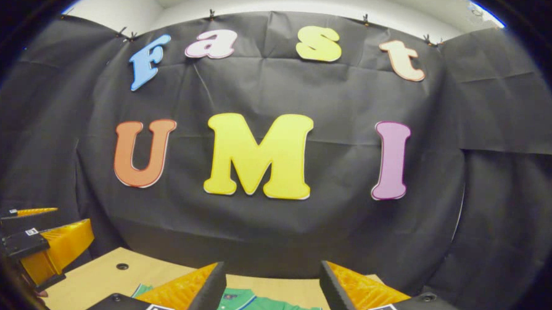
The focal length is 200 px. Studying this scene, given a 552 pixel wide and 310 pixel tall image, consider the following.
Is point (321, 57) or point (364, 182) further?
point (321, 57)

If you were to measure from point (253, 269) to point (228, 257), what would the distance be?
104mm

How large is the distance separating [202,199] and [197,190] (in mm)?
40

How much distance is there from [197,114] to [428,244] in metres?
1.076

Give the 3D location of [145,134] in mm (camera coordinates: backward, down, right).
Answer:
(-633, -108, -494)

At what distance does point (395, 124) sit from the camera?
0.641 metres

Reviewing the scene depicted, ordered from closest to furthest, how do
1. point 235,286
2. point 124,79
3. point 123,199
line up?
point 235,286 → point 123,199 → point 124,79

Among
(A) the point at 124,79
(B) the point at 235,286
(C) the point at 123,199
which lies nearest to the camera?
(B) the point at 235,286

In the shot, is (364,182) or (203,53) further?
(203,53)

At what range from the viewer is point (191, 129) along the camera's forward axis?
2.134 ft

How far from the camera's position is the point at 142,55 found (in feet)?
2.295

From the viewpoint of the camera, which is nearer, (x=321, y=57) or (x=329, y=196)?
(x=329, y=196)

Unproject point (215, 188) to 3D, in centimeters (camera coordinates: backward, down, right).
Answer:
(-62.4, 12.4, -20.0)

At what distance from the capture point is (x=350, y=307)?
0.199ft

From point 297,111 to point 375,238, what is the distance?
59.2 cm

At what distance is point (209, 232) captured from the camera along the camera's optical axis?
603 millimetres

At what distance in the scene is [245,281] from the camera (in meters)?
0.546

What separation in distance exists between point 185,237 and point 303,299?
0.478 meters

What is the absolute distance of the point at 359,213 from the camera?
604 millimetres

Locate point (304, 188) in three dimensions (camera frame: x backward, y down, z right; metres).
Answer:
(-0.619, 0.122, 0.092)

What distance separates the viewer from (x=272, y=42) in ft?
2.402

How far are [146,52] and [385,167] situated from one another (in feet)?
3.960

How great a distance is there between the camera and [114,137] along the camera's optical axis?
2.068ft
